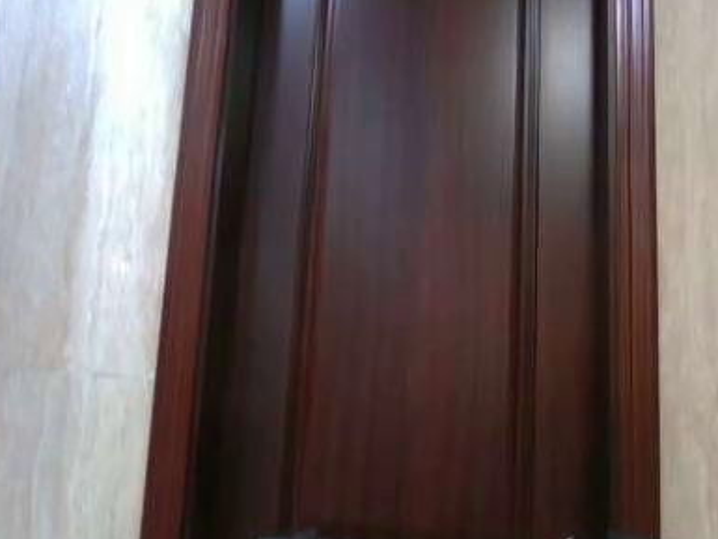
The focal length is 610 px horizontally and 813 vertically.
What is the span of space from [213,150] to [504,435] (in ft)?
1.998

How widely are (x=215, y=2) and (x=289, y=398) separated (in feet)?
1.738

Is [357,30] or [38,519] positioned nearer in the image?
[38,519]

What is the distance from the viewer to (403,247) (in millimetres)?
1104

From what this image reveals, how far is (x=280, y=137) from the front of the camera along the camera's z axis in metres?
1.184

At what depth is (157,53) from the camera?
3.760ft

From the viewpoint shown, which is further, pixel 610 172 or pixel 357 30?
pixel 357 30

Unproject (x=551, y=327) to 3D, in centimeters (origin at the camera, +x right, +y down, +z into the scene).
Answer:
(33.5, 7.4, 102.5)

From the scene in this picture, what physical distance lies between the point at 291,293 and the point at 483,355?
0.354 metres

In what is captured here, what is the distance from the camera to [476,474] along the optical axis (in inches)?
39.38

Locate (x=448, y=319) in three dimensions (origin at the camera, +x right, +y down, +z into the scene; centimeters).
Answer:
(16.0, 6.6, 106.3)

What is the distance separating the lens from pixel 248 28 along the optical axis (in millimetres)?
1187

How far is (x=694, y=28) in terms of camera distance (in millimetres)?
997

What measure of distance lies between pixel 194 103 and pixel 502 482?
0.709 metres

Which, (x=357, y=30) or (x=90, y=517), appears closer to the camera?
(x=90, y=517)

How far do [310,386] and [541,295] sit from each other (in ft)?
1.391

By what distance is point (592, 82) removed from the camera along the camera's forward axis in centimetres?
110.2

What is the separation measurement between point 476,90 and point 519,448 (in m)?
0.502

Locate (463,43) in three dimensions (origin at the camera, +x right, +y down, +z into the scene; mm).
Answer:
(201, -319, 1166)

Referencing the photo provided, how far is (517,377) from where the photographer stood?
3.351 feet

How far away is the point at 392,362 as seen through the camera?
1065 millimetres
